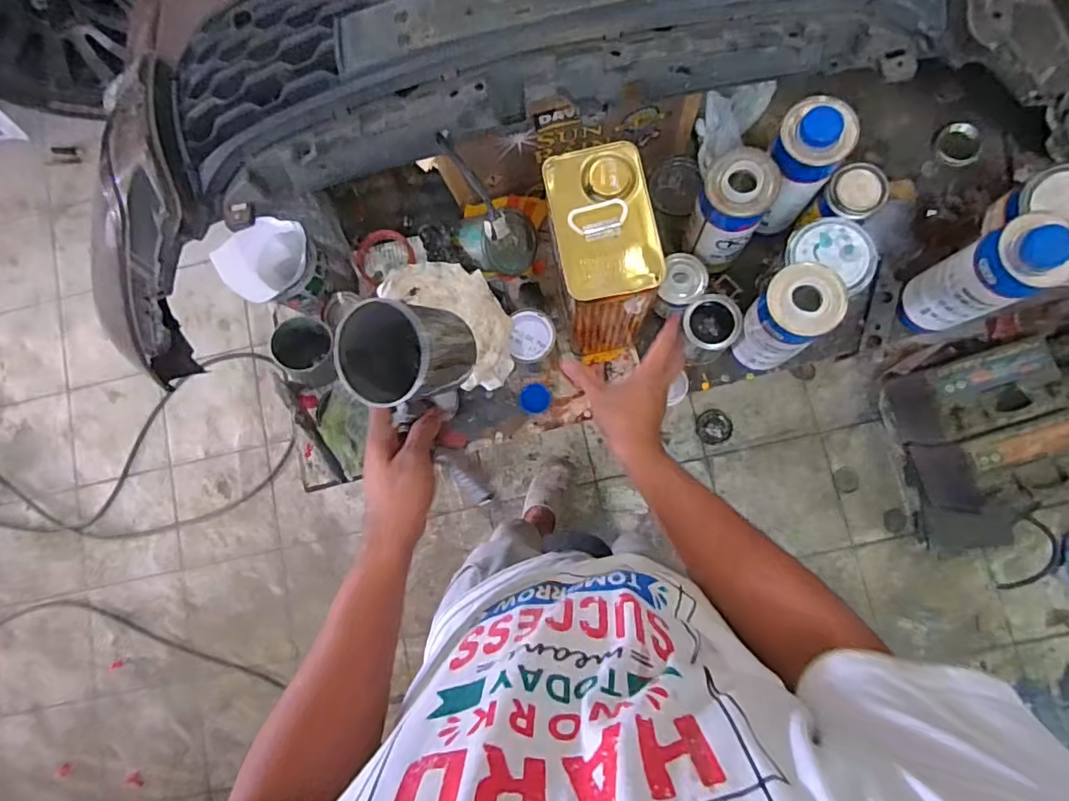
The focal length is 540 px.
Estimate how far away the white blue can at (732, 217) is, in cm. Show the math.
Edge pixels: (763, 150), (696, 257)
Physical span ≈ 15.9 cm
Apparent span = √((763 - 696)² + (257 - 150)²) = 126 px
Distance from the camera = focal length × physical span / apparent span = 540 × 15.9 / 126 = 68.1 cm
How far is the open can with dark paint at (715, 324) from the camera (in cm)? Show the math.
Edge pixels: (711, 293), (711, 362)
Physical span ≈ 9.5 cm
Apparent span = 362 - 293 = 69 px
Distance from the camera = focal length × physical span / apparent span = 540 × 9.5 / 69 = 74.3 cm
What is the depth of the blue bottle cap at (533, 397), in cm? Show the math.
Edge pixels: (518, 398), (552, 398)
Physical span ≈ 5.0 cm
Apparent span = 552 - 518 = 34 px
Distance from the camera = focal length × physical span / apparent span = 540 × 5.0 / 34 = 79.4 cm
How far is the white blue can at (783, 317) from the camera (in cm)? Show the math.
Edge pixels: (731, 353), (840, 278)
Physical span ≈ 16.2 cm
Apparent span = √((840 - 731)² + (353 - 278)²) = 132 px
Distance from the camera = focal length × physical span / apparent span = 540 × 16.2 / 132 = 66.3 cm
